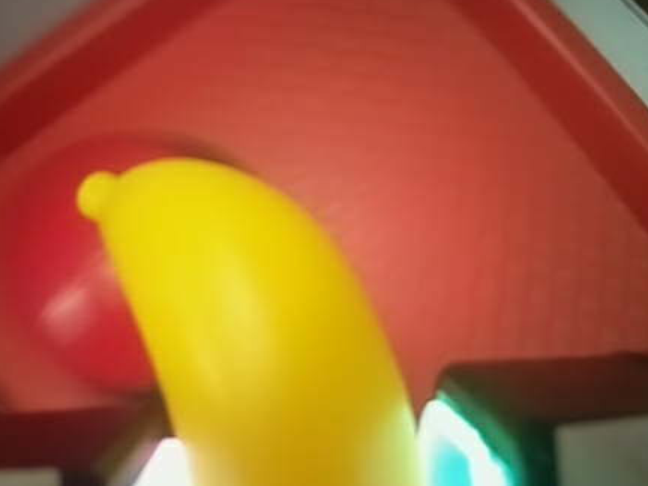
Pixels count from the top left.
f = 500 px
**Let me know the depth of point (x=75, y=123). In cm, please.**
It's 17.9 cm away.

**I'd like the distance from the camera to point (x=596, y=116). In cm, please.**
Close to 16.9 cm.

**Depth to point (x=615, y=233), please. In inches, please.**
6.7 in.

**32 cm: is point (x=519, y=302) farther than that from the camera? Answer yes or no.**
no

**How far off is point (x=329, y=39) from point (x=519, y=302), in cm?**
They're about 11.6 cm apart.

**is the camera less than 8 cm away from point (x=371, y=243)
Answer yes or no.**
no

